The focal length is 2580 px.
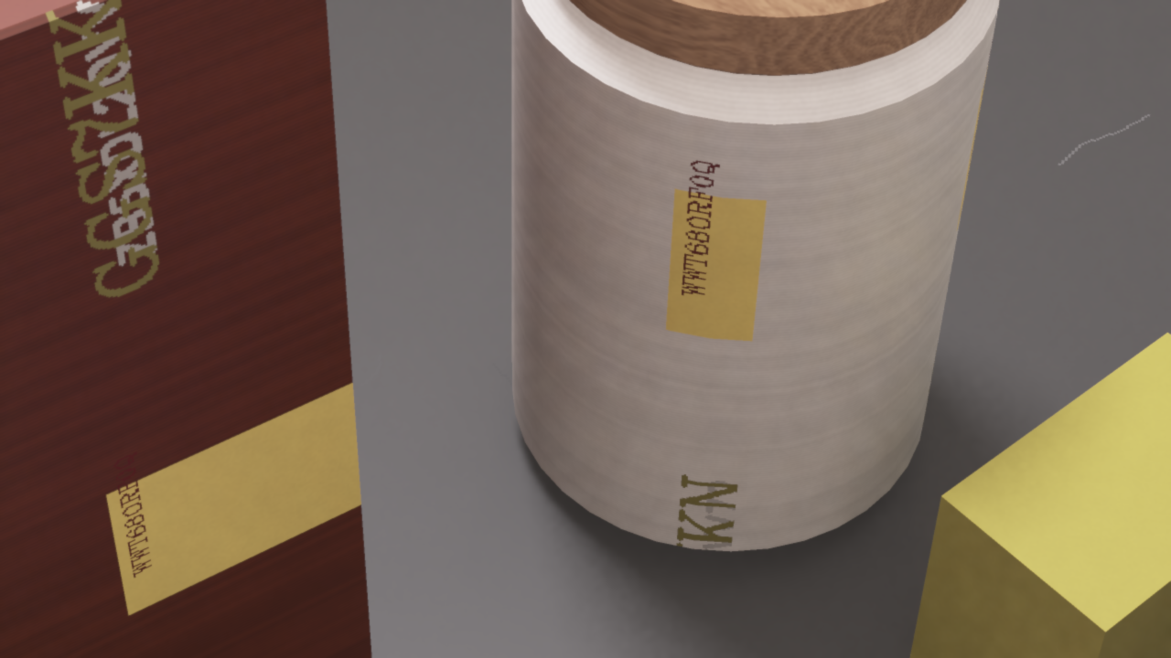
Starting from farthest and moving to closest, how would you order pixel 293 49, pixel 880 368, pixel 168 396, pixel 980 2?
pixel 880 368, pixel 980 2, pixel 168 396, pixel 293 49

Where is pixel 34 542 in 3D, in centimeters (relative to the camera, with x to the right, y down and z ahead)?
(-7.7, 3.0, 36.2)

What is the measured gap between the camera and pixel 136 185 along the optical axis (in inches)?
12.91

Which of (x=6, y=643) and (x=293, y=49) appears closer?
(x=293, y=49)

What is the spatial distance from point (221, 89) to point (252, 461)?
72mm

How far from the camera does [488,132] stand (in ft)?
1.759

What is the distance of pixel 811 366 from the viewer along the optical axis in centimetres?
42.2

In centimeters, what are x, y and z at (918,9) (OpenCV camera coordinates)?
(4.9, -4.7, 37.7)

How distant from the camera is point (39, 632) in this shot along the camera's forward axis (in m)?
0.376

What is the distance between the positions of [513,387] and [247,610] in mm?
90

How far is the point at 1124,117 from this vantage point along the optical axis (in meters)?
0.543

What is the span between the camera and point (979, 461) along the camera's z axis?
0.479 meters

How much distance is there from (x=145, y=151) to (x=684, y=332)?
118 mm

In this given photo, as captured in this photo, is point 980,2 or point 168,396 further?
point 980,2

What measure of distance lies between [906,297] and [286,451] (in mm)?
108

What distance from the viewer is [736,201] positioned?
392mm

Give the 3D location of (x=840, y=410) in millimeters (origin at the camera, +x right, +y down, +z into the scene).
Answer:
(43, 14, 434)

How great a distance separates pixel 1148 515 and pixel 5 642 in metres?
0.179

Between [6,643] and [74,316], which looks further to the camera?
[6,643]

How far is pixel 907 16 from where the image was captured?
377mm

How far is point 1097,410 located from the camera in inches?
16.84

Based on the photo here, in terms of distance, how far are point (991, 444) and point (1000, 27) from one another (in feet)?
0.392

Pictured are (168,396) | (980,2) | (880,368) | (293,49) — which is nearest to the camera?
(293,49)
